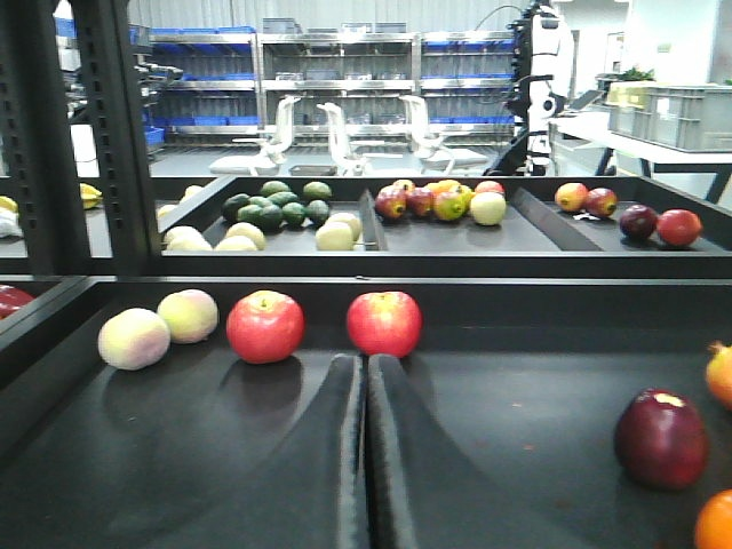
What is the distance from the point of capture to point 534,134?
2270 millimetres

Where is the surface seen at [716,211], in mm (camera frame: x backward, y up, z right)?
(-1208, 100, 742)

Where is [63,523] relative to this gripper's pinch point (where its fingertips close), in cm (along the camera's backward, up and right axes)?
(-36.4, -19.5, -25.6)

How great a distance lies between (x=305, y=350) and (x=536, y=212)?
0.81 meters

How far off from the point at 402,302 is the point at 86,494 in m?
0.40

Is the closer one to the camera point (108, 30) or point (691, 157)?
point (108, 30)

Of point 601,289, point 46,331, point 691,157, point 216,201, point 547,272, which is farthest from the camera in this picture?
point 691,157

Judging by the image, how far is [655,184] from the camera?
58.38 inches

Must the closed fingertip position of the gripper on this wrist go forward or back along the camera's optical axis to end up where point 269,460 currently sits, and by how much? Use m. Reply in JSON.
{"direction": "back", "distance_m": 0.043}

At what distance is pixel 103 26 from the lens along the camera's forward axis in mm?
763

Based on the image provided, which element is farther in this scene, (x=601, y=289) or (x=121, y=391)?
(x=601, y=289)

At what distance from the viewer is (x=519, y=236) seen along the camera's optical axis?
128.6cm

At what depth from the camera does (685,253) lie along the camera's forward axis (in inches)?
36.53

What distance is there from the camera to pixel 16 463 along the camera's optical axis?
0.56 meters

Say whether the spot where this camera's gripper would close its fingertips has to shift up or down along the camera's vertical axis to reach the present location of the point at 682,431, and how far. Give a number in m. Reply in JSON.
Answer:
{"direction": "down", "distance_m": 0.118}

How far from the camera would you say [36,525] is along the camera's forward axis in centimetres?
48.2

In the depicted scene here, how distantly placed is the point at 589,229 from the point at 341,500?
1.38 m

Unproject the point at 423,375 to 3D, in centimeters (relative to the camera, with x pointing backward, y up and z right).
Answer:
(-71.6, -14.9, 7.4)

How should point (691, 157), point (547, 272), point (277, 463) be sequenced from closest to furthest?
point (277, 463)
point (547, 272)
point (691, 157)

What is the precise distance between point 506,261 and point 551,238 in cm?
36.8

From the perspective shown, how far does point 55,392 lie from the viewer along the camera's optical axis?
2.175ft

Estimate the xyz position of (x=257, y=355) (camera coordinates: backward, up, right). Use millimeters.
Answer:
(-714, -123, -135)

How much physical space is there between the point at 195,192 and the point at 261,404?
99.3 cm

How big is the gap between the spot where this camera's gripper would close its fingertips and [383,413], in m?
0.03

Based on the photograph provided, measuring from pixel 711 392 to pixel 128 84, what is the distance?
2.842ft

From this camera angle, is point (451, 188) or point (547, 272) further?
point (451, 188)

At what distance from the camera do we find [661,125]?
2.22 m
